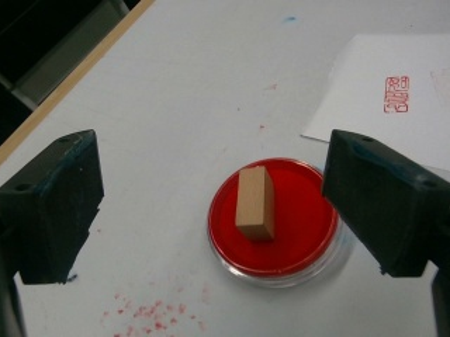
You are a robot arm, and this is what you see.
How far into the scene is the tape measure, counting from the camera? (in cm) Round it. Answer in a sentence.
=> I can't tell, because I don't see any tape measure.
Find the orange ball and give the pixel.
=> The camera can't see the orange ball from here.
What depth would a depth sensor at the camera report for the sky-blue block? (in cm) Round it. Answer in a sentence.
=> I can't see the sky-blue block here.
